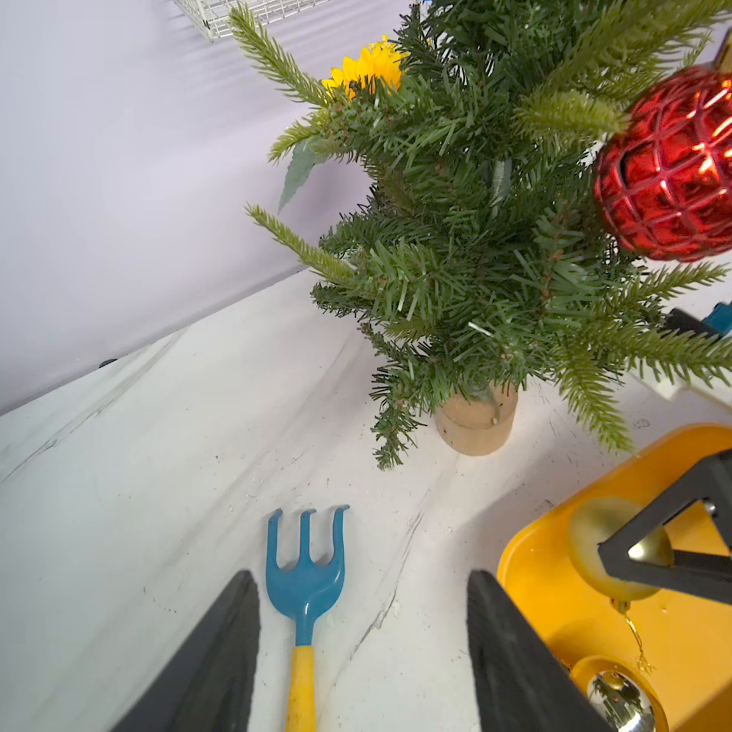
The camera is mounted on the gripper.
tool tip to the gold ornament at 592,539 along axis: 4.7 inches
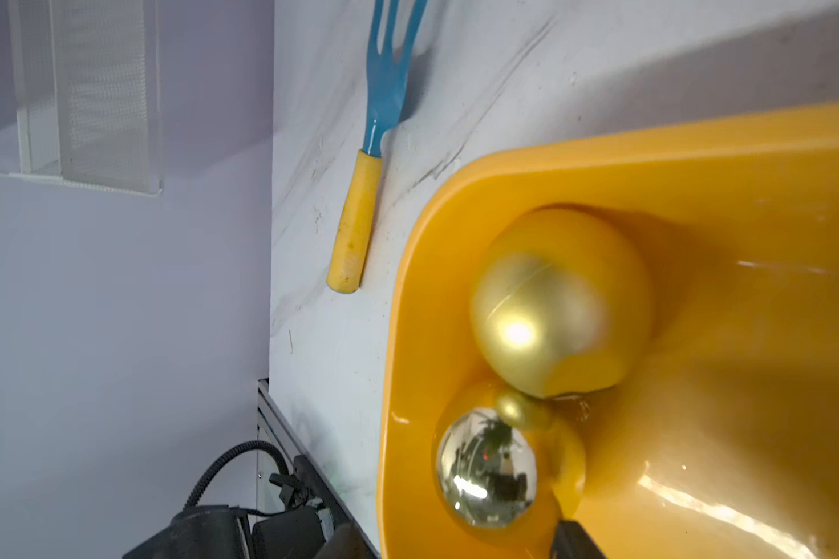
tool tip to the matte gold ornament at 554,304 along axis: 1.6 inches
